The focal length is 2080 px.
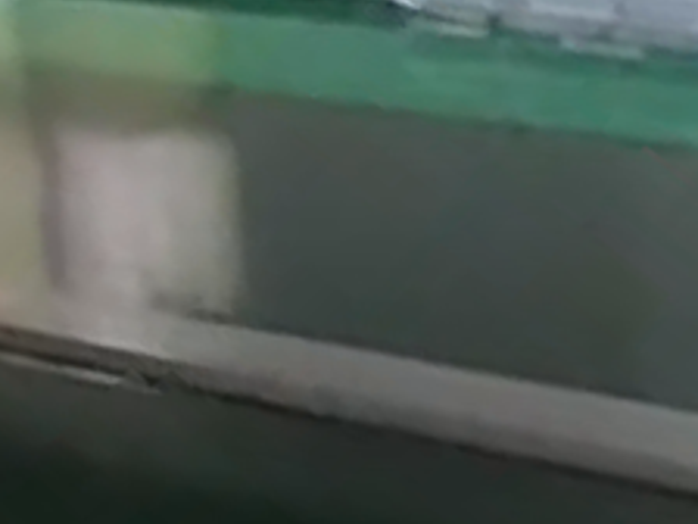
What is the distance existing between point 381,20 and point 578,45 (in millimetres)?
199

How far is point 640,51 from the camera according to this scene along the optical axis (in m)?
1.192

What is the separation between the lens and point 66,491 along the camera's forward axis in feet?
6.173

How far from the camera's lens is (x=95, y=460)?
1878mm

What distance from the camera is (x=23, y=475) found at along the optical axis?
1882 mm

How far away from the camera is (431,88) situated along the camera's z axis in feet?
4.411

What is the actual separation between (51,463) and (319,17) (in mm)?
616

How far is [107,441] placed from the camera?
1886 mm

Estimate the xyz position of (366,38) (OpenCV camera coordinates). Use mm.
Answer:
(11, -145, 1376)

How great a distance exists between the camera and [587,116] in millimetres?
1274

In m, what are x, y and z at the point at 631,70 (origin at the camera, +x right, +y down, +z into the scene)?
(0.163, -0.111, 1.235)

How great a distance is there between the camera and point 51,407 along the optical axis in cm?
186.9

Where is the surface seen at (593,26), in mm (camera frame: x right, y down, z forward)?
(139, -133, 1209)

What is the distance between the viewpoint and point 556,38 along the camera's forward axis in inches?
48.42
